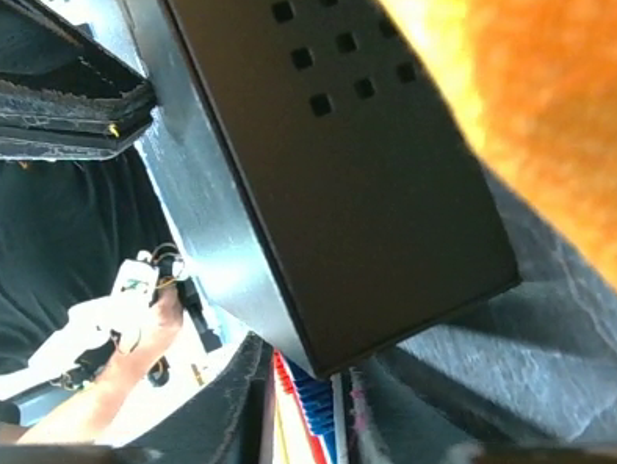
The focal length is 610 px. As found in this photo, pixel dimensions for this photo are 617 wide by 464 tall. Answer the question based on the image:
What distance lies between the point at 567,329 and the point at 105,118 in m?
0.078

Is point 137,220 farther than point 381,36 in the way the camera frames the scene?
Yes

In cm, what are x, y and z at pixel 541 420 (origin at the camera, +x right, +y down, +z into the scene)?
(2.9, 2.4, 7.5)

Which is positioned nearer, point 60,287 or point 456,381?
point 456,381

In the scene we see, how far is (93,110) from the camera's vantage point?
10.1cm

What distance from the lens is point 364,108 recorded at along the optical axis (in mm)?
63

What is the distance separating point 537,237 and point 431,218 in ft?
0.035

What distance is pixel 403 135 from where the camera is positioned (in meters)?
0.064

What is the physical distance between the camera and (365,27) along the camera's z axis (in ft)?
0.209

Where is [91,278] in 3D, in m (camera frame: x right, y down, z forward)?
(-0.326, 0.070, 0.918)

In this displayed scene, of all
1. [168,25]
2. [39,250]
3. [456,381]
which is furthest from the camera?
[39,250]

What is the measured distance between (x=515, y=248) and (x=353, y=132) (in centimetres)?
2.1

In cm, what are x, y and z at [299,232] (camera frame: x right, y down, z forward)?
(-0.1, 0.0, 6.1)

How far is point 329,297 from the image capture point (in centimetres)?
6.1

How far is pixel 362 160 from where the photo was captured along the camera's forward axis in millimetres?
63

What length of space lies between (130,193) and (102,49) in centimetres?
86.5

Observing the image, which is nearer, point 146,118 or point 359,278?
point 359,278

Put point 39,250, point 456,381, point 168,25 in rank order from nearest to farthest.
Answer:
point 168,25, point 456,381, point 39,250

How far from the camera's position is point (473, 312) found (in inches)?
3.19

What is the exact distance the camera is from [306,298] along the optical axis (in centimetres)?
6.1

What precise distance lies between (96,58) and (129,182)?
868 millimetres

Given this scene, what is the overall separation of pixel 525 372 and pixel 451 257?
0.069 ft

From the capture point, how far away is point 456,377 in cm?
9.6
